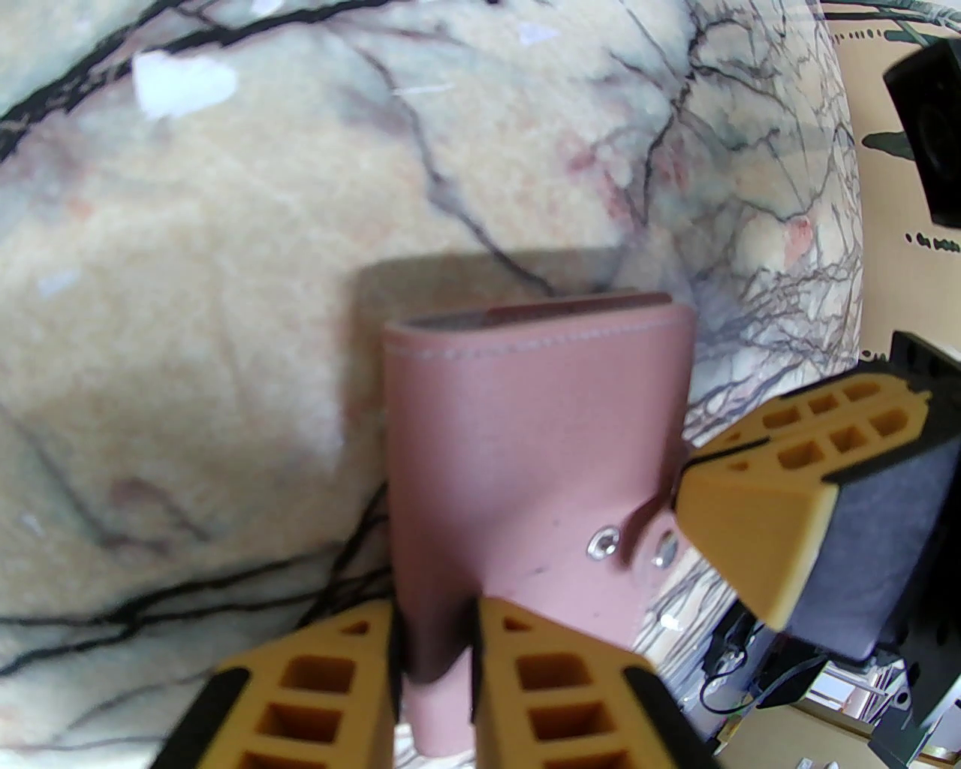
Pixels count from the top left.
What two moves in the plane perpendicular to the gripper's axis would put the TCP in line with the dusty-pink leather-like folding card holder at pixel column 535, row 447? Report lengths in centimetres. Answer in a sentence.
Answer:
The alignment correction needed for the dusty-pink leather-like folding card holder at pixel column 535, row 447 in the gripper frame is 2.2cm right and 3.3cm up.
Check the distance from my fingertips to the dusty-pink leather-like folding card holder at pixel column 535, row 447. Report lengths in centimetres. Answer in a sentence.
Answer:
Right now, the dusty-pink leather-like folding card holder at pixel column 535, row 447 is 4.0cm from the gripper tips.
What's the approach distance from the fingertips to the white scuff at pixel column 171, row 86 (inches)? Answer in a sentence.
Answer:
Ignoring sideways offset, the white scuff at pixel column 171, row 86 is ahead of the fingertips along the gripper's pointing direction by 0.2in.
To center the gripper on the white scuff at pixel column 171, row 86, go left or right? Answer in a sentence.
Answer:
To bring the tool in line with the white scuff at pixel column 171, row 86, nudge it left.
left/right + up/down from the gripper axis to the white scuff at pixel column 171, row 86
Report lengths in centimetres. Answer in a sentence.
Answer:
The sideways and vertical offset from the gripper's axis to the white scuff at pixel column 171, row 86 is 3.1cm left and 9.3cm up.
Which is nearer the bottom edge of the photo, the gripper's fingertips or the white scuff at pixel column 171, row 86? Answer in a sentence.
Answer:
The gripper's fingertips are nearer the bottom of the photo than the white scuff at pixel column 171, row 86.
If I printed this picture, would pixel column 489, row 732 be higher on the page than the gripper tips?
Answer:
No.
